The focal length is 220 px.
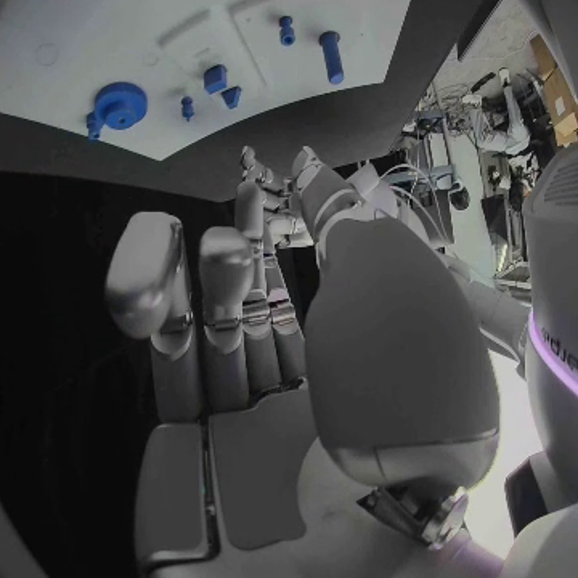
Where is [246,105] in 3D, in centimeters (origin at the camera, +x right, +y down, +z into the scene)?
(-6.3, -19.4, 24.3)

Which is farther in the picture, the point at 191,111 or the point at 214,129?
the point at 214,129

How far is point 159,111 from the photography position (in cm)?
20.4

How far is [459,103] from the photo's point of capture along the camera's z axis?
4.939 feet

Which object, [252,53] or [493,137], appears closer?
[252,53]

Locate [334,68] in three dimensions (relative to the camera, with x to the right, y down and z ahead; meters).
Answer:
(0.037, -0.159, 0.149)

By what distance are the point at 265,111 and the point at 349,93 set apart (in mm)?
130

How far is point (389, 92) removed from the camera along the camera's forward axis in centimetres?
26.0

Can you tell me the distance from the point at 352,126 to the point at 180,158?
0.339 metres

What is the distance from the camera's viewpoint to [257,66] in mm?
177

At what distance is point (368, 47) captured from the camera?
166 mm

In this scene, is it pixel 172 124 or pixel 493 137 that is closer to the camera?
pixel 172 124

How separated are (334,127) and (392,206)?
0.564 ft

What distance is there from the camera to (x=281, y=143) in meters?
0.399

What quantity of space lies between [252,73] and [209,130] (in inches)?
4.98

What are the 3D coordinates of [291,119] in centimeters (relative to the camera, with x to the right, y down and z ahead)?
(-0.1, -22.5, 31.3)

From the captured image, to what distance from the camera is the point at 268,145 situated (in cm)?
39.4

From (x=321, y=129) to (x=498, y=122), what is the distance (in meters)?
2.838

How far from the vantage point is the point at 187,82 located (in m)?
0.176

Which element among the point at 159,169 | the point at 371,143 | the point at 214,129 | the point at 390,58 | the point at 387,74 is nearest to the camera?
the point at 390,58

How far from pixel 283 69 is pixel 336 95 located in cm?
11.2

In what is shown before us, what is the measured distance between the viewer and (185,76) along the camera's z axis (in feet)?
0.542

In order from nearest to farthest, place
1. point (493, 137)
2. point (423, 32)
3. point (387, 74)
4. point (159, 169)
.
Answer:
point (423, 32) < point (387, 74) < point (159, 169) < point (493, 137)
